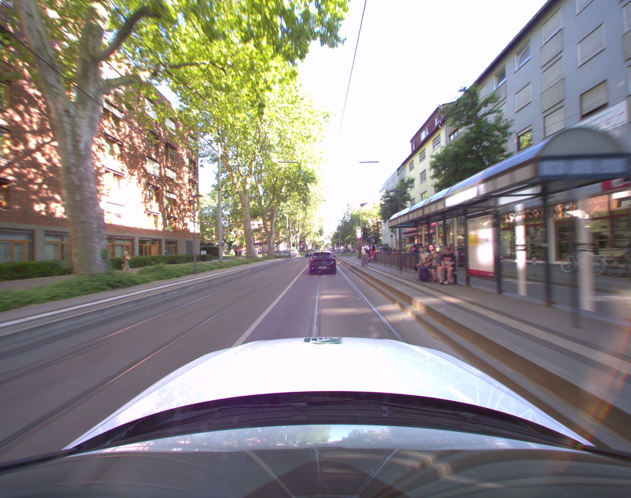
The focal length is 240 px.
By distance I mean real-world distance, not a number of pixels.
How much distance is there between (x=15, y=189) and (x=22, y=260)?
14.5 ft

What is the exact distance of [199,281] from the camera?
9786 millimetres

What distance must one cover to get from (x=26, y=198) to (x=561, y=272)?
30.5 metres

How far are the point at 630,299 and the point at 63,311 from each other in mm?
10414

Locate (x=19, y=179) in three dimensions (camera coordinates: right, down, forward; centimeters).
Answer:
(-1906, -425, 1497)

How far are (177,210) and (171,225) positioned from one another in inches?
92.3

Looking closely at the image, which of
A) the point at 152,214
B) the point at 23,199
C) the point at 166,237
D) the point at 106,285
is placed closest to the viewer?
the point at 106,285

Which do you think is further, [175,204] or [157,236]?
[175,204]

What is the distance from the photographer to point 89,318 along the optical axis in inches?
197

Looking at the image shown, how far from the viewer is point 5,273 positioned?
42.1ft

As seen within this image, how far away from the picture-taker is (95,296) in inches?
279

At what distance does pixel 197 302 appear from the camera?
7.43m

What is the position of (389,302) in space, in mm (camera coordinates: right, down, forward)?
(1902, 1482, 6459)

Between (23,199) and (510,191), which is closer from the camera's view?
(510,191)

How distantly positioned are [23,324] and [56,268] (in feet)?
52.9

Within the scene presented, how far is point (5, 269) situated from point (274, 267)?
15465 millimetres

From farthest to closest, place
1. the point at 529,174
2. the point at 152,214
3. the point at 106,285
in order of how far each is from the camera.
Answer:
the point at 152,214 → the point at 106,285 → the point at 529,174

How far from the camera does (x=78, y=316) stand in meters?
4.74

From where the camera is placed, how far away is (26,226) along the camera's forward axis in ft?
50.2

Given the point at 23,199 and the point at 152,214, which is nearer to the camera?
the point at 23,199

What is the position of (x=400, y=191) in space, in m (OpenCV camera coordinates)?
(4.51, -3.11, 13.27)

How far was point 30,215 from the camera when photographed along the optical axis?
1551 centimetres

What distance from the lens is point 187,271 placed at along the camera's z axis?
13.0 metres
